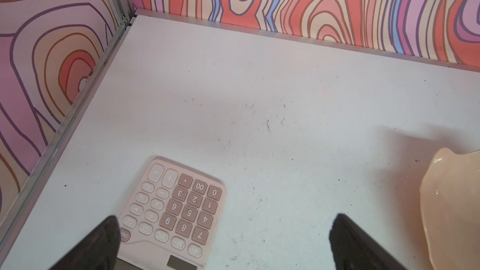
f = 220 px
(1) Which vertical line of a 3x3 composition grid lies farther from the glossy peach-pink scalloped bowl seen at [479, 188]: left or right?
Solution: Left.
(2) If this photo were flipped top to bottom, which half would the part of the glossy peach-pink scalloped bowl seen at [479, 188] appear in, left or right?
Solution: Right.
